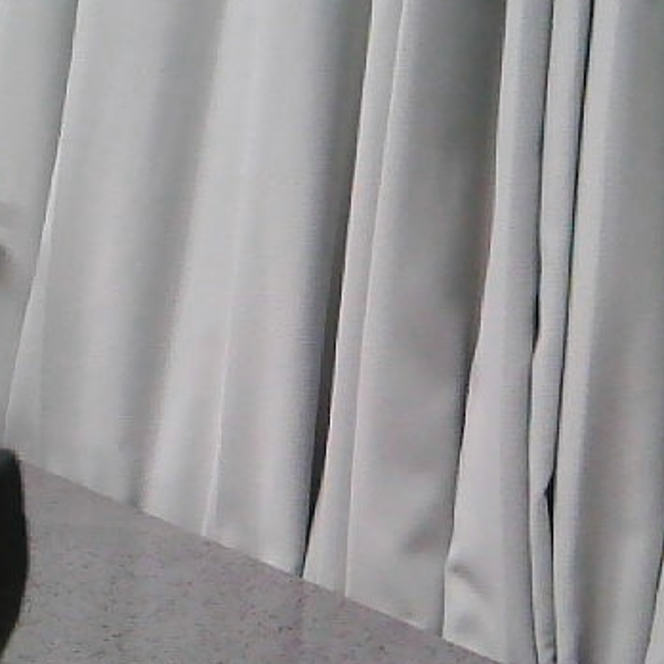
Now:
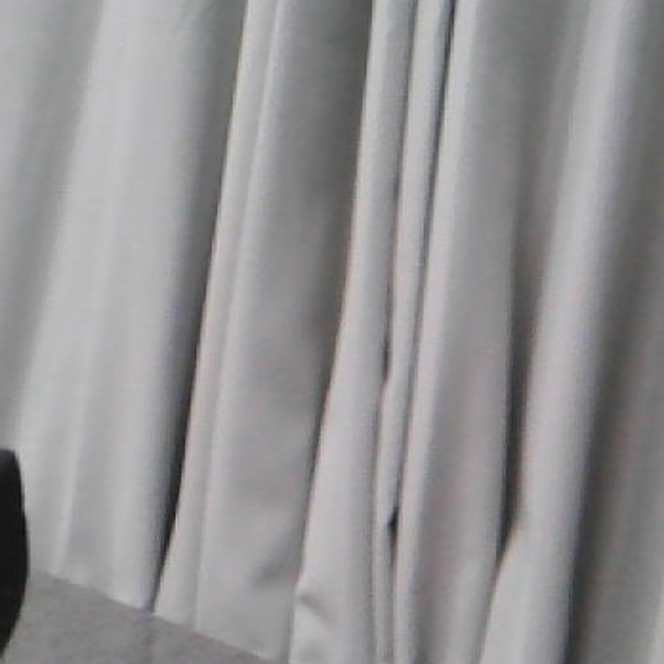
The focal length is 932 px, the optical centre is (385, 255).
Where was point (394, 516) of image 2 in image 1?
[549, 484]
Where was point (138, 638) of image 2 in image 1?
[290, 600]
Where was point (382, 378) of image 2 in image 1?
[531, 341]
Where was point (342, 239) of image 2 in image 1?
[483, 198]
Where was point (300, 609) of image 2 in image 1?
[452, 578]
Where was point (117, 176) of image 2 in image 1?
[252, 141]
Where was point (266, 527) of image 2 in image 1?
[412, 493]
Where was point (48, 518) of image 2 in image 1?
[196, 481]
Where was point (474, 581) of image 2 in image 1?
[634, 552]
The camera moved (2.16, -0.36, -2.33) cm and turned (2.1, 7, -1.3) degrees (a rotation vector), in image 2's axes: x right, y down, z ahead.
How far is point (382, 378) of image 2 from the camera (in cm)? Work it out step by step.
In image 1: (531, 341)
Lens distortion: small
With the camera's turn undone = (531, 341) rotated by (-2.1, -7, 1.3) degrees = (414, 376)
Disparity in x = 414 − 382 = 32 px
Pixels from centre = 414 − 385 = 29 px
Depth = (focal length × move right − pixels from centre × move ahead) ÷ disparity = (932 × 2.16 − 29 × (-2.33)) ÷ 32 = (2013.12 − (-67.57)) ÷ 32 = 2080.69 ÷ 32 = 65.0 cm
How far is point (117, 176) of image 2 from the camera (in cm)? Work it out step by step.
In image 1: (252, 141)
Lens distortion: small
With the camera's turn undone = (252, 141) rotated by (-2.1, -7, 1.3) degrees = (136, 169)
Disparity in x = 136 − 117 = 19 px
Pixels from centre = 136 − 385 = -249 px
Depth = (focal length × move right − pixels from centre × move ahead) ÷ disparity = (932 × 2.16 − (-249) × (-2.33)) ÷ 19 = (2013.12 − 580.17) ÷ 19 = 1432.95 ÷ 19 = 75.4 cm
